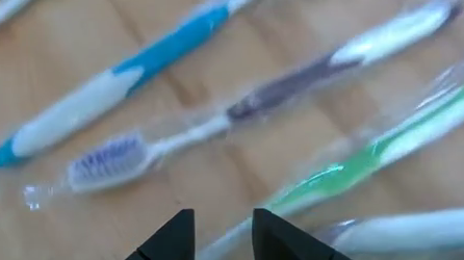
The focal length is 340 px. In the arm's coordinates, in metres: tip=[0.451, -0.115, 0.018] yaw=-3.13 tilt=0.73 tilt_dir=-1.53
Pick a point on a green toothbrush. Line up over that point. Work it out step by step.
Green toothbrush: at (439, 117)
Going straight down, the gripper lands at: (220, 228)
Error right in the image ≈ 0.085 m
Error up in the image ≈ 0.040 m
Image right, in the arm's axes = (cos(yaw), sin(yaw)) = (cos(-3.13), sin(-3.13)) = (-1.000, -0.012)
Image up, in the arm's axes = (-sin(yaw), cos(yaw)) = (0.012, -1.000)
Move = error right × image right + error up × image up = 0.085 × (-1.000, -0.012) + 0.040 × (0.012, -1.000) = (-0.085, -0.041) m
New position = tip + move = (0.451, -0.115) + (-0.085, -0.041) = (0.366, -0.156) m
Length of the move = √((-0.085)² + (-0.041)²) = 0.094 m
Lined up already (within 0.02 m)? 0.094 ≥ 0.02, so no
